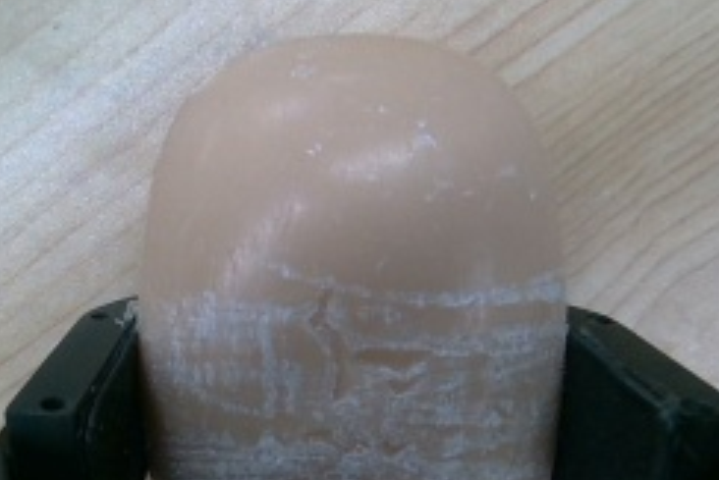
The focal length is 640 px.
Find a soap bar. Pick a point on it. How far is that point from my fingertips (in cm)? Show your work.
Where the fingertips would meet: pixel (334, 347), depth ≈ 11.2 cm
Soap bar: pixel (352, 284), depth ≈ 6.5 cm
Forward = object depth − fingertip depth = 6.5 − 11.2 = -4.7 cm
Right of the fingertips ≈ -0.2 cm
Down from the fingertips ≈ -0.7 cm
Straight-line distance = √(forward² + right² + down²) = √((-4.7)² + (-0.2)² + (-0.7)²) = 4.8 cm
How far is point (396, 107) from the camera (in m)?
0.065
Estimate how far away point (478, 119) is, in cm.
6.7
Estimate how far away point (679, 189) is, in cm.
9.9
